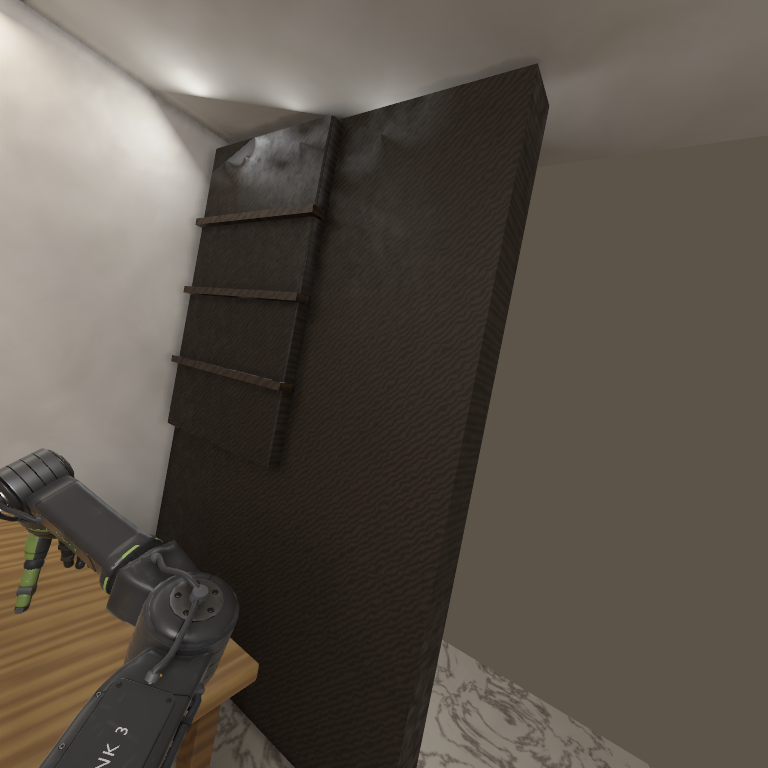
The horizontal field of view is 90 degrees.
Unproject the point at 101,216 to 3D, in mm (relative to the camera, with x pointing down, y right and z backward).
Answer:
(-665, -1122, -1514)

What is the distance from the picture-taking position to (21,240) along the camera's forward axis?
1340 millimetres

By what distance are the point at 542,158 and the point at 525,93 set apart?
0.537 metres

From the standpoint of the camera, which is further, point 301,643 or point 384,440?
point 301,643

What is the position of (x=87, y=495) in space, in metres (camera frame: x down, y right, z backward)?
(0.136, -0.361, -0.465)

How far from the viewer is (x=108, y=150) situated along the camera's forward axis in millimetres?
1496

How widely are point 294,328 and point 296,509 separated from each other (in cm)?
66.7

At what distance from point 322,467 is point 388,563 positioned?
38.9 cm

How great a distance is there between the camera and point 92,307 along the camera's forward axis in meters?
1.542

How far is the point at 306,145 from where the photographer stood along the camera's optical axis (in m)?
1.450

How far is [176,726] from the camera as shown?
0.300 m

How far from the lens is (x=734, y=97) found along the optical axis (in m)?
1.093

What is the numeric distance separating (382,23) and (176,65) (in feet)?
2.758

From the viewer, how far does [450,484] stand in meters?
1.083

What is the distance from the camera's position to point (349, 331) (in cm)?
133.5

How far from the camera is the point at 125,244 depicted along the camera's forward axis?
1597 mm

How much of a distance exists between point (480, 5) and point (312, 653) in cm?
197.8

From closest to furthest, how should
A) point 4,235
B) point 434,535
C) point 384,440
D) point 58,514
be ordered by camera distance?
point 58,514 < point 434,535 < point 384,440 < point 4,235

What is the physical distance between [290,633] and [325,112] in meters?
1.973

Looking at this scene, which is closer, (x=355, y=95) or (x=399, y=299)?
(x=399, y=299)

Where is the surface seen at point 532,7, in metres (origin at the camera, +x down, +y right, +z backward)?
(-0.940, 0.371, -0.952)

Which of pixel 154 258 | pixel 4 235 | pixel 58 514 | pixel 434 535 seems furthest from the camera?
pixel 154 258

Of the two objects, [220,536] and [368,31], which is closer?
[368,31]
